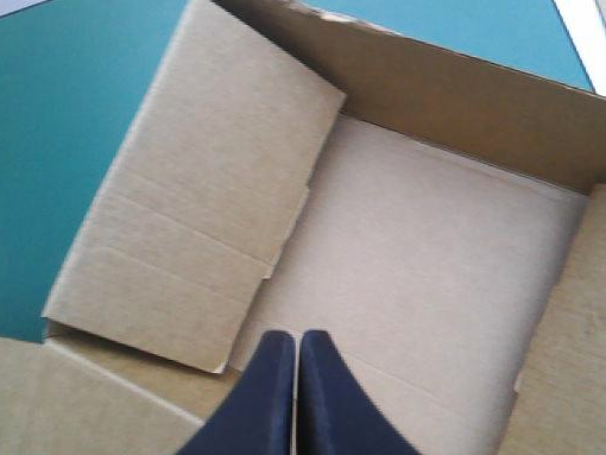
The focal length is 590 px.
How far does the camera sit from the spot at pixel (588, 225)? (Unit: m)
roughly 0.333 m

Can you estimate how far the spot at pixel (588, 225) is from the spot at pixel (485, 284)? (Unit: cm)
roughly 6.4 cm

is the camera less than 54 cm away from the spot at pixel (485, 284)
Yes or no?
yes

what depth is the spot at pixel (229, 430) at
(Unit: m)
roughly 0.081 m

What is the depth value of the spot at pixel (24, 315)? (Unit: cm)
roughly 39.9 cm

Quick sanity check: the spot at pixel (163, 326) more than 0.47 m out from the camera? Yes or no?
no

